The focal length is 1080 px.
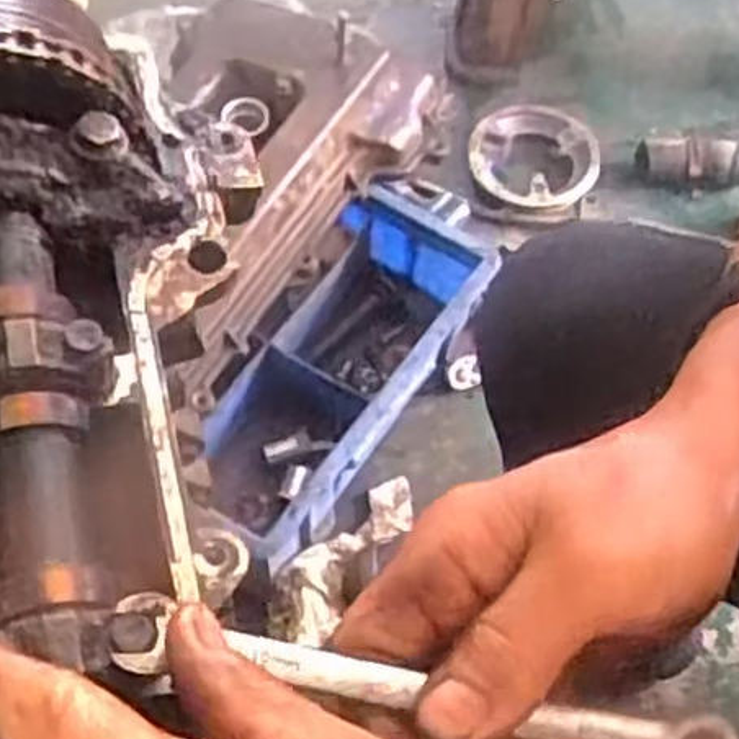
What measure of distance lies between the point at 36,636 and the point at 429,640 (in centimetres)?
9.5

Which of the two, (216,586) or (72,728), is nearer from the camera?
(72,728)

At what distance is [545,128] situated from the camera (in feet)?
3.45

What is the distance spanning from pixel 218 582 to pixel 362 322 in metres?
0.64

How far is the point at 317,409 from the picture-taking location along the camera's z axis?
0.87 metres

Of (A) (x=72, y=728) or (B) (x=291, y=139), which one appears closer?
(A) (x=72, y=728)

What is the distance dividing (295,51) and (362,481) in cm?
34.0

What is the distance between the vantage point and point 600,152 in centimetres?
100.8

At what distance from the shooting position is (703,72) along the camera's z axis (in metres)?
1.12

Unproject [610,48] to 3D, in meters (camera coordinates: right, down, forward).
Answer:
(0.242, -0.322, 1.123)

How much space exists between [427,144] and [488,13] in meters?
0.23

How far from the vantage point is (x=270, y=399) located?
849 mm

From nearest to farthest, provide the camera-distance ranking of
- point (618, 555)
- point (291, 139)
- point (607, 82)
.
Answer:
point (618, 555)
point (291, 139)
point (607, 82)

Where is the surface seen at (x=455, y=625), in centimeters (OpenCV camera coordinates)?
(2.1, 6.4, 26.6)

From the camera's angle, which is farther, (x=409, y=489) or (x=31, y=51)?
(x=409, y=489)

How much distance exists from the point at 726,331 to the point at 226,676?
0.630ft

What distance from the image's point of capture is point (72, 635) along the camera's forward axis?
252 millimetres

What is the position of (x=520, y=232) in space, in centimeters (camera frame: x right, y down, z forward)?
(13.6, -12.2, 99.0)

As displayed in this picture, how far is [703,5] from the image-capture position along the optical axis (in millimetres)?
1205

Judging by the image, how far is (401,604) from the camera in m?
0.27

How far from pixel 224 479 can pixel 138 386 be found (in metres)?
0.54

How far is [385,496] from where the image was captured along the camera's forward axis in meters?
0.86

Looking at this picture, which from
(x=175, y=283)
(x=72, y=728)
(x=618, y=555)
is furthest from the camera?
(x=175, y=283)
